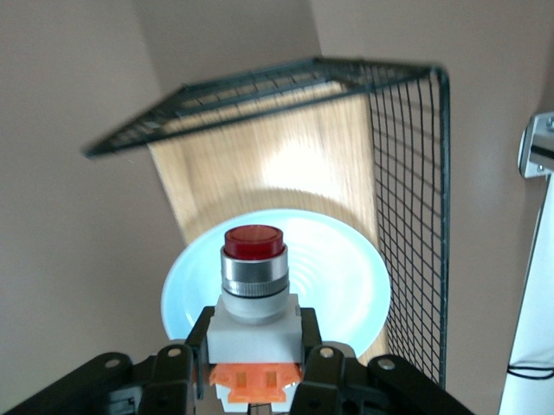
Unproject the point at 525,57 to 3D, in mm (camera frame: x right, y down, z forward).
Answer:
(280, -176, 380)

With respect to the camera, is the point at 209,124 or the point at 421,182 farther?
the point at 421,182

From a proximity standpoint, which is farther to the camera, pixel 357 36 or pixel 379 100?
pixel 379 100

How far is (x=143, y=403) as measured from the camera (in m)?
0.085

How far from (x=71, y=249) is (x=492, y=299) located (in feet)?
2.049

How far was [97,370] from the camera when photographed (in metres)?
0.104

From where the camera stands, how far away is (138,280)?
456 millimetres

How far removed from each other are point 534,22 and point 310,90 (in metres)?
0.329

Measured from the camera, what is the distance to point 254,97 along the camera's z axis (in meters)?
0.207

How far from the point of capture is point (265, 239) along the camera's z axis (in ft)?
0.413

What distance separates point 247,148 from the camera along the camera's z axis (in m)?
0.235

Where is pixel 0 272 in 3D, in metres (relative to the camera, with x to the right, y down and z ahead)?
(-0.363, 0.080, 0.432)

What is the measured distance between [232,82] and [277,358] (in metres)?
0.301

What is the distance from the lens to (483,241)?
48.4cm

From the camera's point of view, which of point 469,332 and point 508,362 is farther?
point 508,362

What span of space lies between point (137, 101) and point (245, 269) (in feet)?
1.023

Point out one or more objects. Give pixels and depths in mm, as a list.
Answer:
- button [253, 277]: 123 mm
- pale plate [346, 277]: 286 mm

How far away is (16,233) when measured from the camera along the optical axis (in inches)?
16.21
